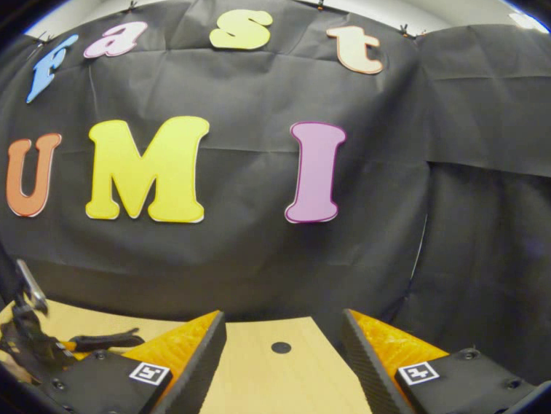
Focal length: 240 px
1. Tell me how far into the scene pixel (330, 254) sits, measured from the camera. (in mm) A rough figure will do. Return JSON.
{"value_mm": 692}
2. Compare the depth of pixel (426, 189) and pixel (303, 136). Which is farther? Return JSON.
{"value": "pixel (426, 189)"}
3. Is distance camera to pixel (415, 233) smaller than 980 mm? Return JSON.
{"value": true}
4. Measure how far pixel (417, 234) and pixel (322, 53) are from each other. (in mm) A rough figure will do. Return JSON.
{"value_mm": 796}
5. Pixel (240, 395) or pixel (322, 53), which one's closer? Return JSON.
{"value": "pixel (240, 395)"}
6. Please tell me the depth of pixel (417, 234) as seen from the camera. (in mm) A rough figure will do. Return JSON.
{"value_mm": 728}
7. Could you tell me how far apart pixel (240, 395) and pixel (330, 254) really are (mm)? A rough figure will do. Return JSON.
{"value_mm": 513}
